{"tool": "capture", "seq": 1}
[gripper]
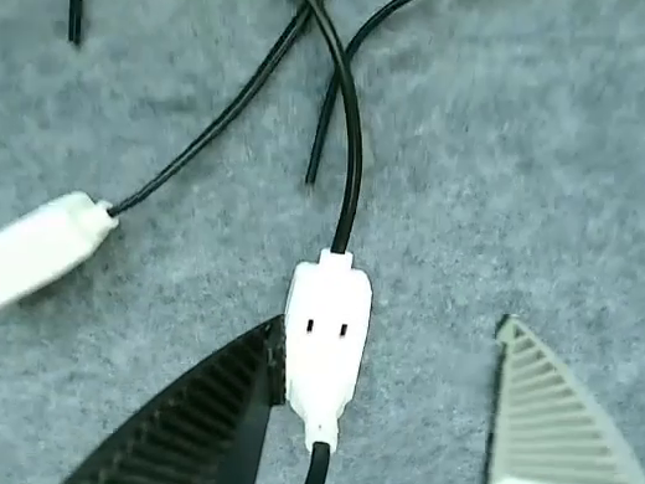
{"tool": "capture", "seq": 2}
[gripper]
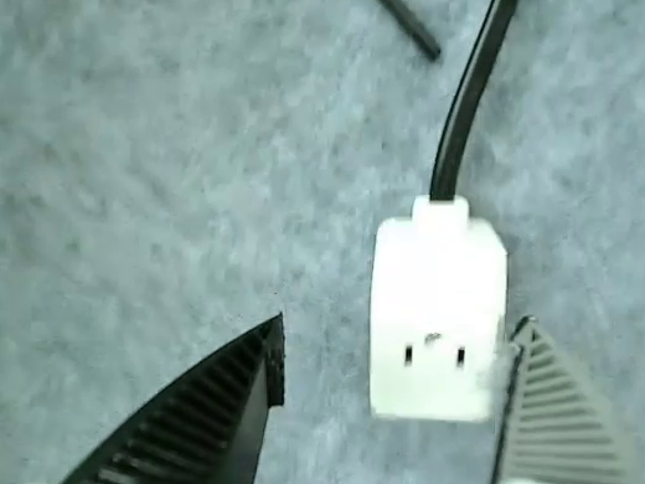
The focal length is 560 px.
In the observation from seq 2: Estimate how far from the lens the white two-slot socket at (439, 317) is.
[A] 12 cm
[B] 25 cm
A
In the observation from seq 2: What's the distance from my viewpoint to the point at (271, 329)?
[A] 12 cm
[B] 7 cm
A
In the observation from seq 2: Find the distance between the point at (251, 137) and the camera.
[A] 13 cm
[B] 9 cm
A
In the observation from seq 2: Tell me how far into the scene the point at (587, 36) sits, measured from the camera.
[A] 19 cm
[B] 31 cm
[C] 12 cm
C
